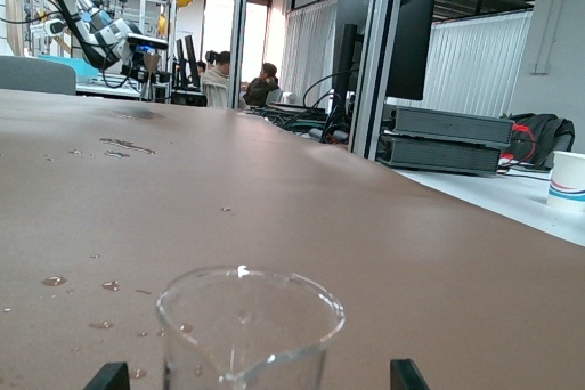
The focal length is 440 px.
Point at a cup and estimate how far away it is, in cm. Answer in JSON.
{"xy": [249, 332], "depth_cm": 20.6}
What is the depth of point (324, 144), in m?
1.030
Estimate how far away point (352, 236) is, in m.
0.384
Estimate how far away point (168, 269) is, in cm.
27.6
